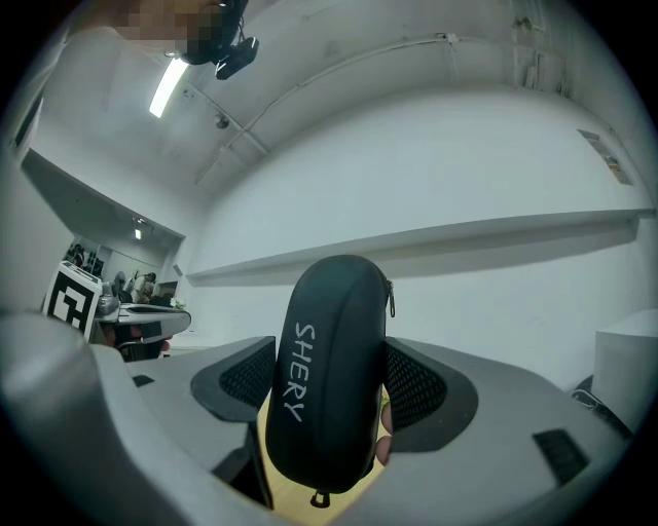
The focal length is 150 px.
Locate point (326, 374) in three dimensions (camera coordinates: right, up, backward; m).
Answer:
(-0.002, -0.071, -0.084)

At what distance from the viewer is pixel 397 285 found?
2.274ft

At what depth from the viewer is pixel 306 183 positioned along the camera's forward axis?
1.048 metres

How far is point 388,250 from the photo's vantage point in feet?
2.514

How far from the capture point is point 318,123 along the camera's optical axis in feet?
4.744

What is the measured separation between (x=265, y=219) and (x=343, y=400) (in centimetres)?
126.0

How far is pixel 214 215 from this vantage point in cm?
206.8

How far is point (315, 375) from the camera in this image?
84mm

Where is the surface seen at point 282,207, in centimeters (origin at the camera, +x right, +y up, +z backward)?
(-34.7, 40.3, -109.3)

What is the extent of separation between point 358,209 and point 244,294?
117.0cm

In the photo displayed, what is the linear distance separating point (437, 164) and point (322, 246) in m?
0.730

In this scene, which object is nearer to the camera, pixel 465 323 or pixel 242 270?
pixel 465 323

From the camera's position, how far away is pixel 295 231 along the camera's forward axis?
3.013 feet

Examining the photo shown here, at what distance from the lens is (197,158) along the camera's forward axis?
1.921m

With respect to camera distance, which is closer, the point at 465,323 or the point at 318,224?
the point at 465,323

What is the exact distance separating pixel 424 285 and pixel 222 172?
3.095 meters

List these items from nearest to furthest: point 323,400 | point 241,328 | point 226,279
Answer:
point 323,400
point 241,328
point 226,279

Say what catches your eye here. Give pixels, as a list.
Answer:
- black zippered glasses case (332, 369)
